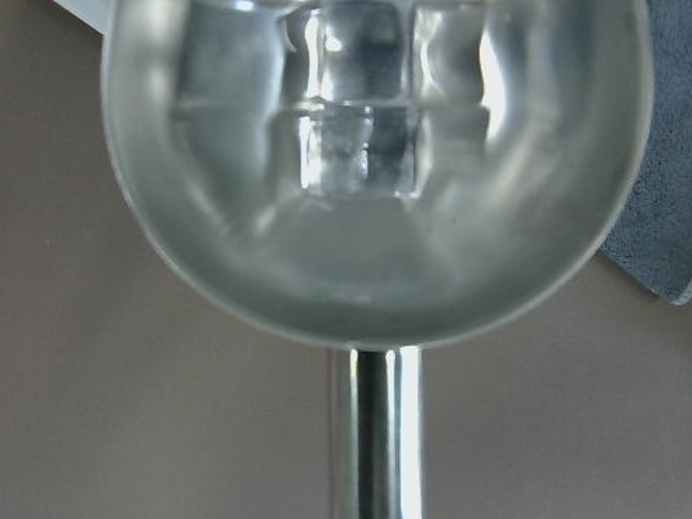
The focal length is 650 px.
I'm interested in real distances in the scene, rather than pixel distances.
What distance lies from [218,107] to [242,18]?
0.059 ft

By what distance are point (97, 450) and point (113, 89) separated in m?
0.28

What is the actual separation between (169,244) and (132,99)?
2.8cm

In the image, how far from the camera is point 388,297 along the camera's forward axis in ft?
0.38

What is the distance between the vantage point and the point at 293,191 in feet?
0.39

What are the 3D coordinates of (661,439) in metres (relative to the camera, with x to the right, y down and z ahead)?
(0.172, 0.098, 0.365)

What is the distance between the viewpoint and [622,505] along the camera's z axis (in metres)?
0.38

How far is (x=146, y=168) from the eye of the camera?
0.12 metres

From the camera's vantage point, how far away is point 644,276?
1.021 ft

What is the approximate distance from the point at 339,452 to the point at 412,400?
0.01m

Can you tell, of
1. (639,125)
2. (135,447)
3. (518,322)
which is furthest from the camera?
(135,447)

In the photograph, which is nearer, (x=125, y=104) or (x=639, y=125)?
(x=125, y=104)

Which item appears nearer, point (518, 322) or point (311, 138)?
point (311, 138)

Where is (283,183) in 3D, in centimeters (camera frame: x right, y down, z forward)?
(-1.2, -1.4, 11.9)

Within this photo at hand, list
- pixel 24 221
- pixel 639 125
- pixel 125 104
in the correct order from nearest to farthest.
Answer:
pixel 125 104, pixel 639 125, pixel 24 221

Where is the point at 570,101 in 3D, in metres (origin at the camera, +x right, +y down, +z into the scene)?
(0.045, -0.032, 0.133)

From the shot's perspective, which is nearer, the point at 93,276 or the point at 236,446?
the point at 93,276

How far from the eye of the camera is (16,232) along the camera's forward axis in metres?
0.30

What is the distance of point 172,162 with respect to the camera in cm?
11.8

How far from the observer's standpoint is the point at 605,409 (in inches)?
14.00

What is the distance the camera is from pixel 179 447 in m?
0.35

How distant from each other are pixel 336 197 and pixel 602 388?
0.28 metres

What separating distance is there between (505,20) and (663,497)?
34.7 cm
